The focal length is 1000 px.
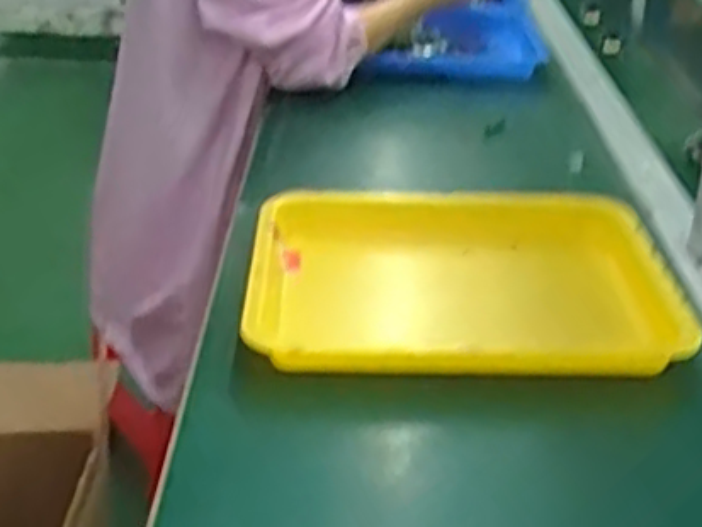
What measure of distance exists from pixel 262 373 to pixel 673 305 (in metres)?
0.317

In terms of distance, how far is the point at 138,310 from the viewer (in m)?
1.430

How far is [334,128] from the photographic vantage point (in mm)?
1129

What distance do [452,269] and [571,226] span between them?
10.6 cm

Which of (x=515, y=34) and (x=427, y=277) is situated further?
(x=515, y=34)

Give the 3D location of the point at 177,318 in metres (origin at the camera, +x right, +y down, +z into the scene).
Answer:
(-0.248, 0.079, 1.437)

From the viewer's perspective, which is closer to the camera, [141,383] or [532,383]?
[532,383]

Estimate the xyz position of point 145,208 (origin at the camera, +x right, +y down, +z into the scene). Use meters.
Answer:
(-0.279, -0.075, 1.362)

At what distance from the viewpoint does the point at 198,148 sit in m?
1.313

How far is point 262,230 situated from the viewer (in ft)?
2.731

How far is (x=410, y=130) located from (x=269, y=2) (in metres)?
0.219

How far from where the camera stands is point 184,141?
4.333ft

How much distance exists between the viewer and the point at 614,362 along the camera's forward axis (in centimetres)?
71.0

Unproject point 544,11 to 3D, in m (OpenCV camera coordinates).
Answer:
(0.293, -0.382, 1.512)

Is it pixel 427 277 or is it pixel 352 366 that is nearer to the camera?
pixel 352 366

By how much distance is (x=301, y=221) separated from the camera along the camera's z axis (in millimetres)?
882

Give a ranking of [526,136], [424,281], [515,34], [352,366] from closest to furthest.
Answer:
[352,366] < [424,281] < [526,136] < [515,34]

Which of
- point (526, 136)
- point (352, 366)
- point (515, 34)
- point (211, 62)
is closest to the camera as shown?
point (352, 366)

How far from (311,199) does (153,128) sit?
0.523 meters

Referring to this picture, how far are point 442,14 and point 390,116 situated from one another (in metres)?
0.293

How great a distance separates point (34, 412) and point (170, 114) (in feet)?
1.378

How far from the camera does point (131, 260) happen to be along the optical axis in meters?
1.403

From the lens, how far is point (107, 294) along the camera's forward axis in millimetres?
1436
